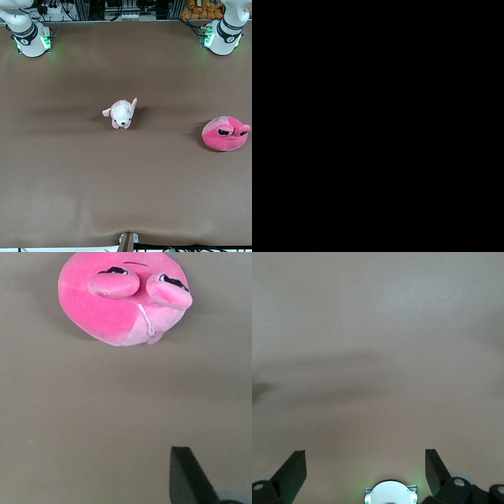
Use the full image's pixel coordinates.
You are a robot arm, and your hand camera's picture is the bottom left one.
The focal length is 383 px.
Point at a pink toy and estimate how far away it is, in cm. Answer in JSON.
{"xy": [124, 292], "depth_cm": 44.3}
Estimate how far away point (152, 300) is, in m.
0.480
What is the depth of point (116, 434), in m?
0.664
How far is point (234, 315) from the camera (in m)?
0.617
